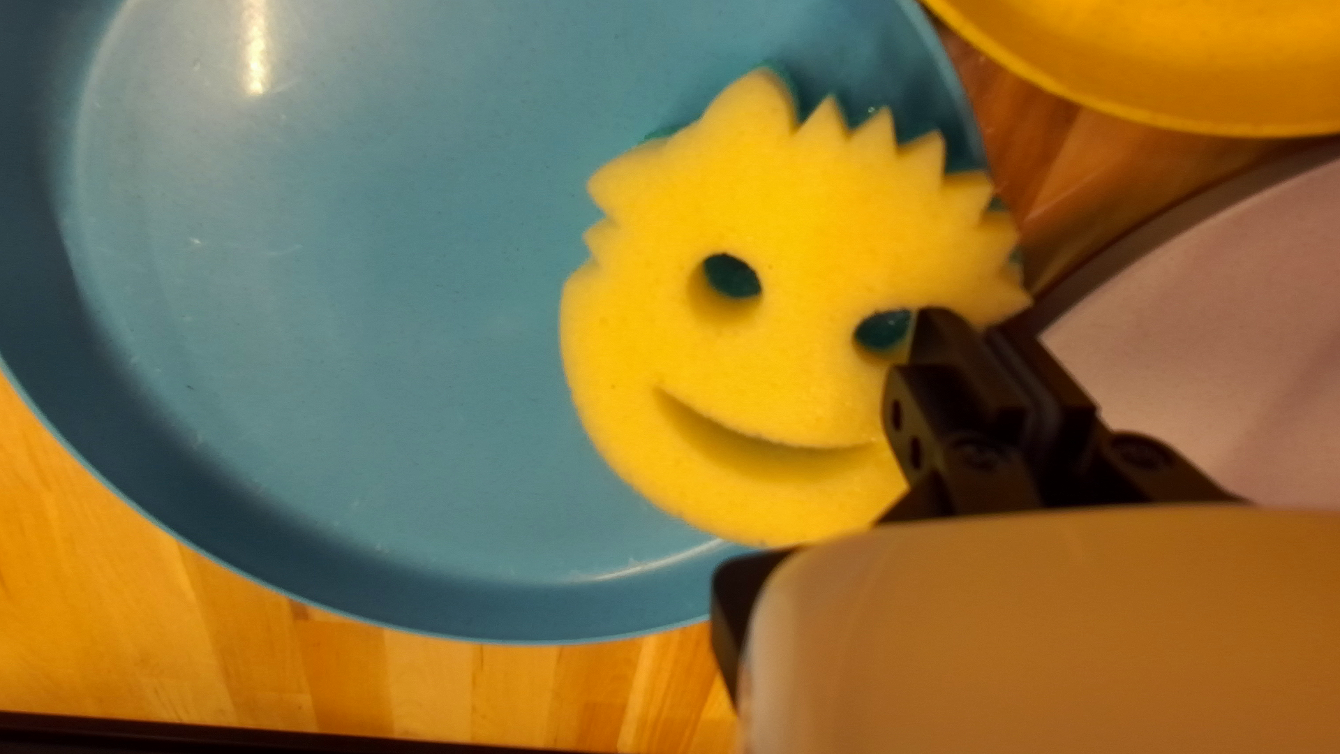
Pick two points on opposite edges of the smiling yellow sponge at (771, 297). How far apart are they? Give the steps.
Actual size ≈ 10.0 cm
Edge pixels: (643, 495), (892, 114)
Apparent size = √((892 − 643)² + (495 − 114)²) = 455 px
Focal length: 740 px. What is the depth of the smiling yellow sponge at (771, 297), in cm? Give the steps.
Depth = focal length × actual size ÷ apparent size = 740 × 10.0 ÷ 455 = 16.3 cm
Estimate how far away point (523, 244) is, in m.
0.194
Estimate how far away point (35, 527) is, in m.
0.262
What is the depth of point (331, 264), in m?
0.197
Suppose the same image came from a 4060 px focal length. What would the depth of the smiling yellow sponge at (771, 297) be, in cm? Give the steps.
Depth = focal length × actual size ÷ apparent size = 4060 × 10.0 ÷ 455 = 89.2 cm
